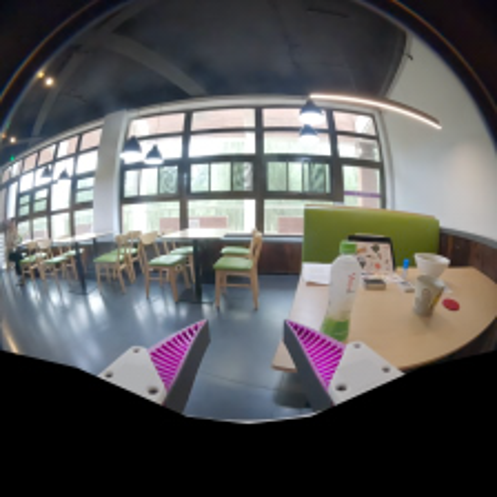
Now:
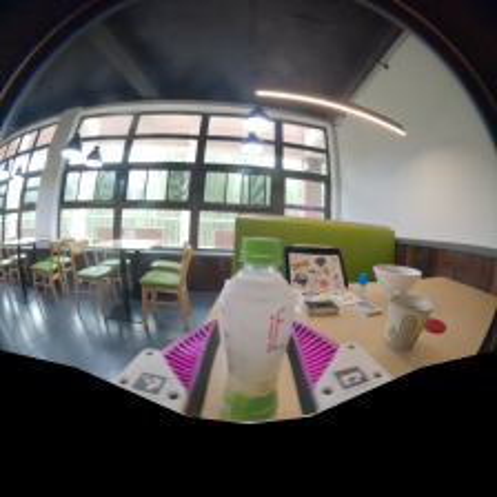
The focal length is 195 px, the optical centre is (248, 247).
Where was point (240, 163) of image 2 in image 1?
[299, 151]
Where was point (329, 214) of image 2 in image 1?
[385, 200]
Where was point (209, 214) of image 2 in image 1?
[273, 201]
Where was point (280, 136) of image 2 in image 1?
[332, 124]
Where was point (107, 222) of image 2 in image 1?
[169, 214]
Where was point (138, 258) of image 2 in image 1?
[208, 246]
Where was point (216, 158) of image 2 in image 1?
[275, 148]
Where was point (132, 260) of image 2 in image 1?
[202, 248]
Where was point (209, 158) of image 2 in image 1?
[268, 149]
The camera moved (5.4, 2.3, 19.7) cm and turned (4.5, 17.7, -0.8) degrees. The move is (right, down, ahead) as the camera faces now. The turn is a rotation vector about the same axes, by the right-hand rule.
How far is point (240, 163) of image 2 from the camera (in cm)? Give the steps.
Match in image 1: (299, 151)
Lens distortion: too large to triangulate
Depth by eye ≈ 321.0 cm
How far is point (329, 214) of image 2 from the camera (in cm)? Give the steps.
Match in image 1: (385, 200)
Lens distortion: too large to triangulate
Depth by eye ≈ 356.2 cm
